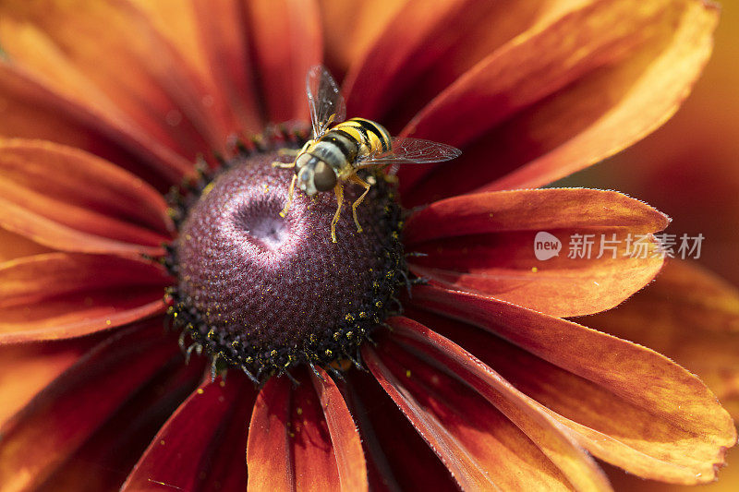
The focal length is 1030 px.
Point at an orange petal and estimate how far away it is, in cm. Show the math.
Position in the image: (515, 239)
Edge pixels: (406, 241), (660, 254)
Size in the image = √((660 - 406)² + (254 - 241)²) = 254 px
Actual size ≈ 1.9 cm
Depth = focal length × actual size / size in the image = 1030 × 1.9 / 254 = 7.7 cm
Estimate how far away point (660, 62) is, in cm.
7.8
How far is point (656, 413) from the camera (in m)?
0.072
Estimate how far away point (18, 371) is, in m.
0.084
